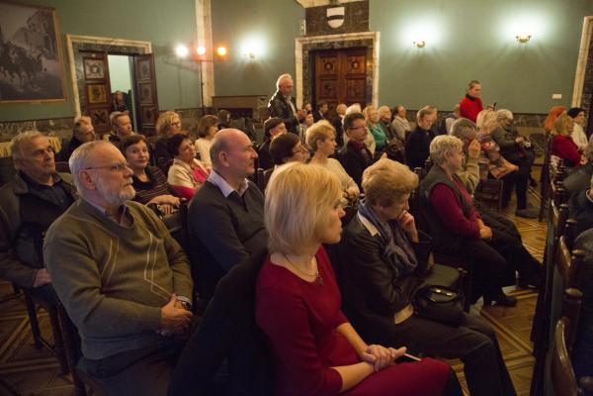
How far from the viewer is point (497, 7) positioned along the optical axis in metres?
8.30

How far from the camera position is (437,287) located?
6.35 feet

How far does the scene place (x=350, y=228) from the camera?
1.85 metres

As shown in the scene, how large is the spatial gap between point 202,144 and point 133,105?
741 cm

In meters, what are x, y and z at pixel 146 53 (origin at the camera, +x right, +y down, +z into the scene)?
(-3.33, -3.20, 9.64)

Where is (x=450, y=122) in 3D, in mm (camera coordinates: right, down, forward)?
(2469, -1215, 6969)

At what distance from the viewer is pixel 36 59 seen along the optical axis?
25.4 ft

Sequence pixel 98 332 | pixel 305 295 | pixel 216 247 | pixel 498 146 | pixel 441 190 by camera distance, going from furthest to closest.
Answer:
1. pixel 498 146
2. pixel 441 190
3. pixel 216 247
4. pixel 98 332
5. pixel 305 295

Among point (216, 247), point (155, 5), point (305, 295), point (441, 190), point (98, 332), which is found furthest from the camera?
point (155, 5)

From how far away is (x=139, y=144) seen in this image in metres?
3.09

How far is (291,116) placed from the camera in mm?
5477

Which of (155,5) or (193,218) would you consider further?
(155,5)

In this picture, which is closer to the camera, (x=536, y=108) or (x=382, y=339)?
(x=382, y=339)

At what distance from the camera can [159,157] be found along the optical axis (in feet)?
14.1

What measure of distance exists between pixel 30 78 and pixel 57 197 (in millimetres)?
6421

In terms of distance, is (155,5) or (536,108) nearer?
(536,108)

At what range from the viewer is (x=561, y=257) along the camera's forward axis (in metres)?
1.58

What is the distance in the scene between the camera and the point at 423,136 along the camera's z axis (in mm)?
5230

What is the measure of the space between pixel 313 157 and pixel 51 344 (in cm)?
219

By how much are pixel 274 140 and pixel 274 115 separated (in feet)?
7.48

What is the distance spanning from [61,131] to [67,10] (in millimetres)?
2299

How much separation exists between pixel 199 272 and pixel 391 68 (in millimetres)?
8585

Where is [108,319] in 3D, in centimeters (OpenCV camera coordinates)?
(-67, 43, 155)
